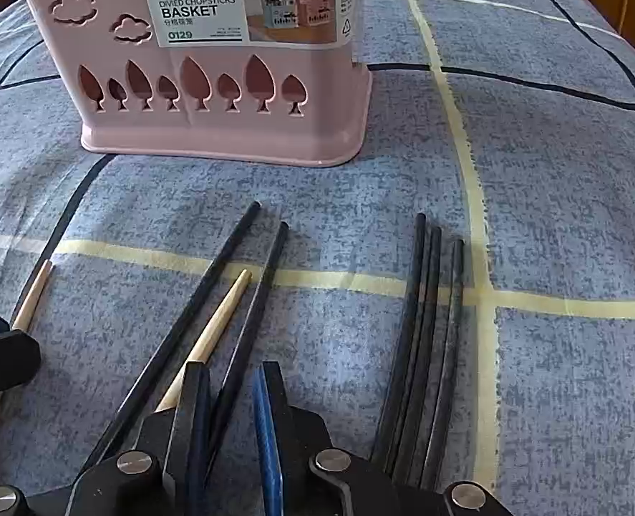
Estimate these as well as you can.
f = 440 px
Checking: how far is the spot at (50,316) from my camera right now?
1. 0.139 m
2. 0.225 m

1.

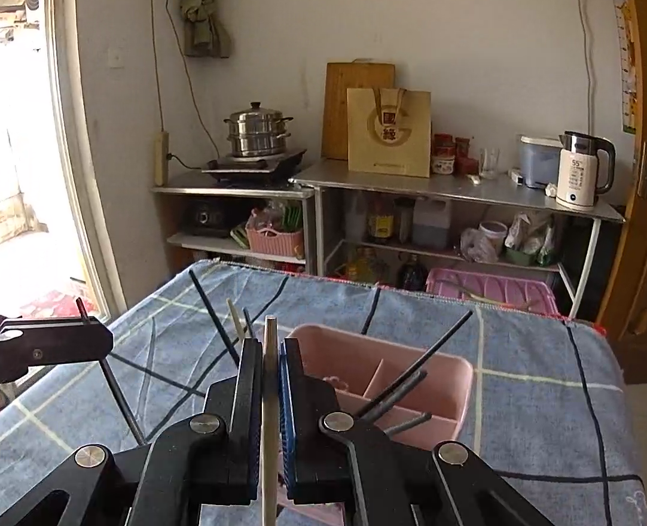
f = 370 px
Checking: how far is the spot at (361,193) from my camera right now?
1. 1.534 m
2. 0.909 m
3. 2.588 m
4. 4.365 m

1.

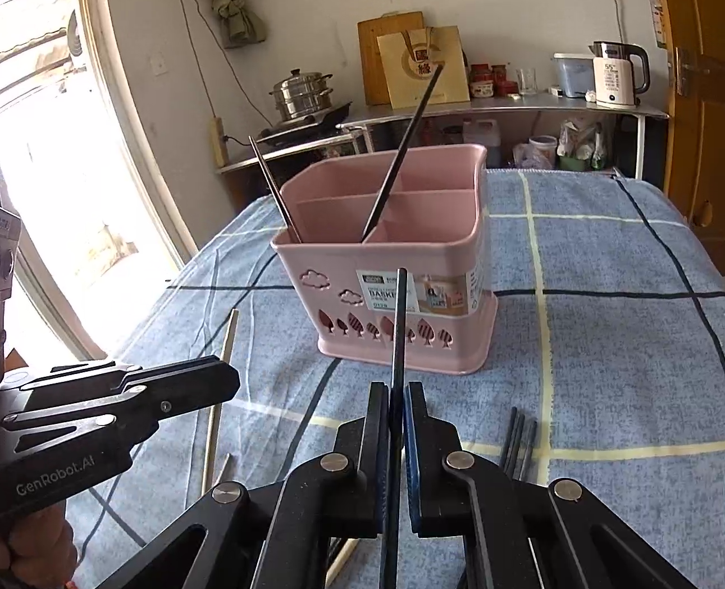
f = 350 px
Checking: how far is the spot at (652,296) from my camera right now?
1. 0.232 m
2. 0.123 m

1.

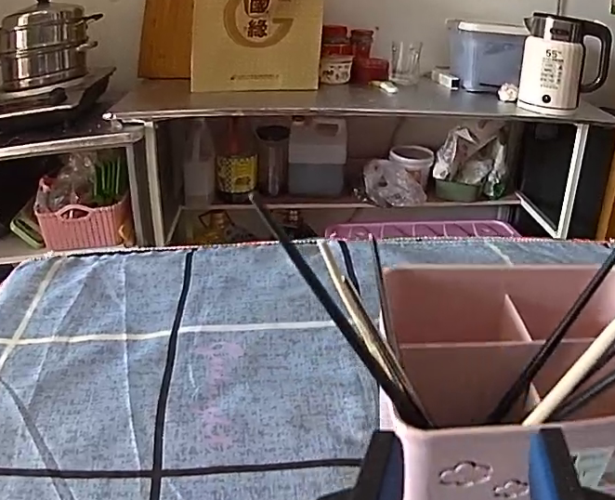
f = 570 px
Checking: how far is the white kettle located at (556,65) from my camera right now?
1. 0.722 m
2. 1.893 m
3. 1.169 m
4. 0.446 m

3.

